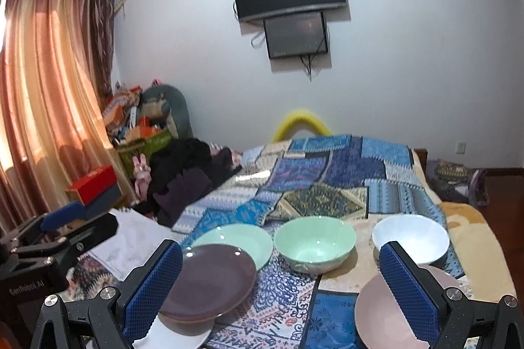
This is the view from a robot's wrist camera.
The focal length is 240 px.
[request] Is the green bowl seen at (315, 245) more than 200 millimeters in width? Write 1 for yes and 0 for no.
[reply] 0
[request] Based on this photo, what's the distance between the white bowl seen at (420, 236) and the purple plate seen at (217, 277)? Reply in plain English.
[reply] Just about 389 millimeters.
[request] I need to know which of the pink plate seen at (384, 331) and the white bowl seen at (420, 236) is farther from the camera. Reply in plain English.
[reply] The white bowl is the farther one.
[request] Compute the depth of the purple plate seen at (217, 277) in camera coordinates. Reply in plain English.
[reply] That's 378 millimeters.
